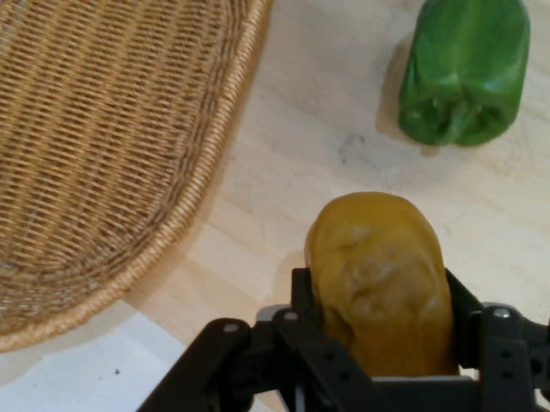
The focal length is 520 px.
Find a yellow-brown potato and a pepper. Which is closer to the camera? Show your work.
Yellow-brown potato: at (378, 280), depth ≈ 15.2 cm
Pepper: at (464, 73), depth ≈ 26.6 cm
Depths: 15.2 < 26.6
Answer: yellow-brown potato
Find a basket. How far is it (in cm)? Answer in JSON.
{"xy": [103, 154], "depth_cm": 34.5}
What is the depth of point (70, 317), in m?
0.27
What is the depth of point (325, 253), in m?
0.16
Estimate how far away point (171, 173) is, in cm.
33.4
